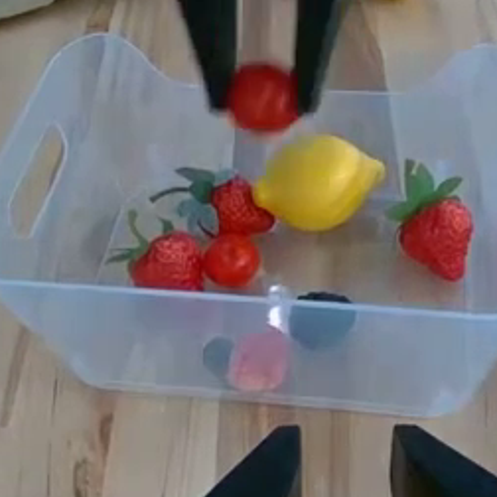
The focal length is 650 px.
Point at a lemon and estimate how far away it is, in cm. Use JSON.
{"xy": [318, 180], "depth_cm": 27.5}
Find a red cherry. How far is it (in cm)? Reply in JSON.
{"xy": [263, 85], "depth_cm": 19.0}
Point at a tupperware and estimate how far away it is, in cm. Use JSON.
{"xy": [135, 127], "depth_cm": 34.0}
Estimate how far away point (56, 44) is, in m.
0.410
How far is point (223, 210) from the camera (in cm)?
30.1
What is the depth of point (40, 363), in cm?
28.2
